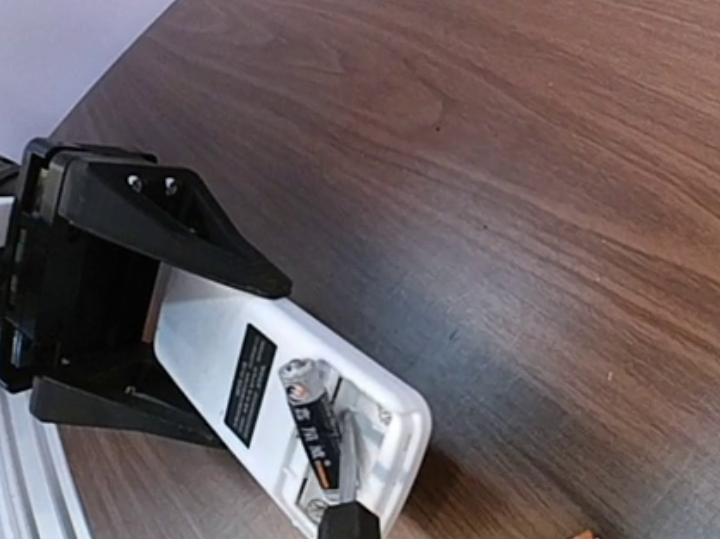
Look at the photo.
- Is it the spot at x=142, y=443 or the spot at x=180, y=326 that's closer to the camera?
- The spot at x=180, y=326.
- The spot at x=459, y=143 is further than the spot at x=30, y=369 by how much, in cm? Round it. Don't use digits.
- Six centimetres.
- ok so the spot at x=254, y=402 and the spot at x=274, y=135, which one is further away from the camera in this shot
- The spot at x=274, y=135.
